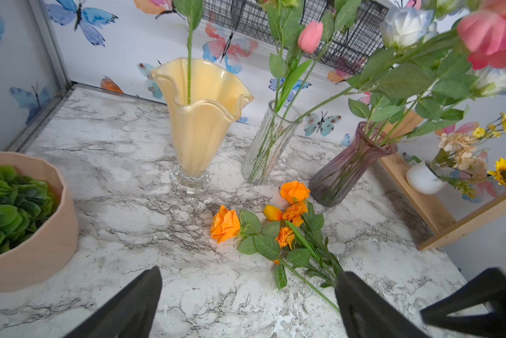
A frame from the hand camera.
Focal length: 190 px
Seen from the wrist camera, if the gripper carried a box over to the yellow ruffled vase, which way would the gripper move, right or left?
A. right
B. left

B.

Suppose the picture is rotated 360 degrees. Which side of the gripper would the yellow ruffled vase then be on, right or left?
A. left
B. right

A.

